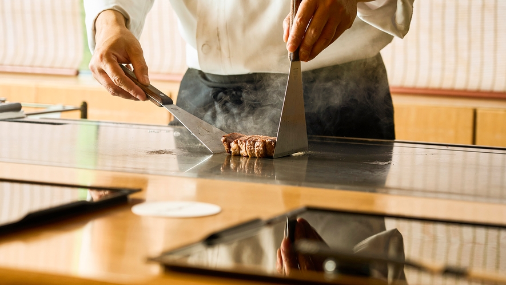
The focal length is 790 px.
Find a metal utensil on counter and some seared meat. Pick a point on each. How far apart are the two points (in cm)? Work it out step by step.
Metal utensil on counter: pixel (182, 115), depth ≈ 132.2 cm
Seared meat: pixel (249, 145), depth ≈ 127.3 cm
Gap in the image plane ≈ 12.3 cm
Depth gap = 132.2 - 127.3 = 4.9 cm
Straight-line distance = sqrt(gap in the image plane^2 + depth gap^2) = sqrt(12.3^2 + 4.9^2) = 13.2 cm
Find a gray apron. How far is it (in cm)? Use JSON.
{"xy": [323, 100], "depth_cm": 168.6}
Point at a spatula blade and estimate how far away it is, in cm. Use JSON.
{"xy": [292, 117], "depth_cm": 130.0}
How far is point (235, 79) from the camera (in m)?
1.70
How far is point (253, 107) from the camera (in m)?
1.66
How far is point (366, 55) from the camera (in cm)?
167.7
